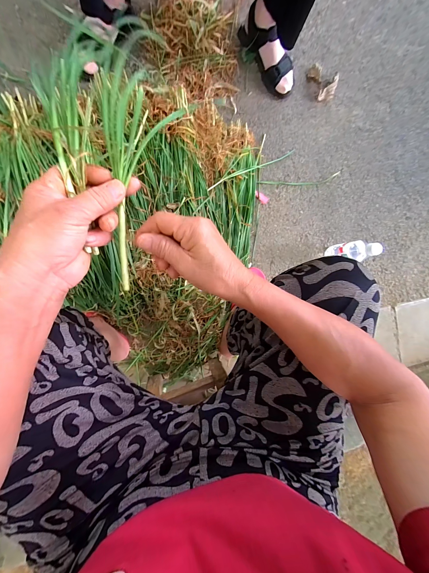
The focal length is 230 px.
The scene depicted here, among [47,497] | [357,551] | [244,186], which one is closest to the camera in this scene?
[357,551]

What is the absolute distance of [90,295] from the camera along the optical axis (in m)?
0.54

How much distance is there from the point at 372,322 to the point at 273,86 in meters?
0.68

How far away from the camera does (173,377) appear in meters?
0.63

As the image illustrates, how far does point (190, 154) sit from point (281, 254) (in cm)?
37.0

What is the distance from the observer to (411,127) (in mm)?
668

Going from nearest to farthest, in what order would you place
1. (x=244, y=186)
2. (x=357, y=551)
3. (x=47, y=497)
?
(x=357, y=551) → (x=47, y=497) → (x=244, y=186)

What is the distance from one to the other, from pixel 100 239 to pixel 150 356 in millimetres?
473

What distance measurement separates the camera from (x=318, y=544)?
0.529 ft

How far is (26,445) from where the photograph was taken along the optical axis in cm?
22.1

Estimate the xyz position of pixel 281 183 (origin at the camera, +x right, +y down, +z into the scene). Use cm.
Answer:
(19.9, -30.4, 66.9)

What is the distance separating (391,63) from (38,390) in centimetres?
112.3

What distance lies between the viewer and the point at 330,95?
653 millimetres

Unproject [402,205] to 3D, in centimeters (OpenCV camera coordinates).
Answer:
(55.9, -24.1, 66.9)

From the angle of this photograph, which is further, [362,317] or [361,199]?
[361,199]

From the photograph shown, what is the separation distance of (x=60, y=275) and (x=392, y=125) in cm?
94.2

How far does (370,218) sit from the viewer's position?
0.68 m

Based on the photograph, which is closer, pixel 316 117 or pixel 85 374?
pixel 85 374

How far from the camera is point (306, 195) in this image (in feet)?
2.21

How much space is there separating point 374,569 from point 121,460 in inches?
10.04

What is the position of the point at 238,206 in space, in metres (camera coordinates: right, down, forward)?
(0.068, -0.222, 0.629)

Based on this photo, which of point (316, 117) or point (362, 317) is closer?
point (362, 317)

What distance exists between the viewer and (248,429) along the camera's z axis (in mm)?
313
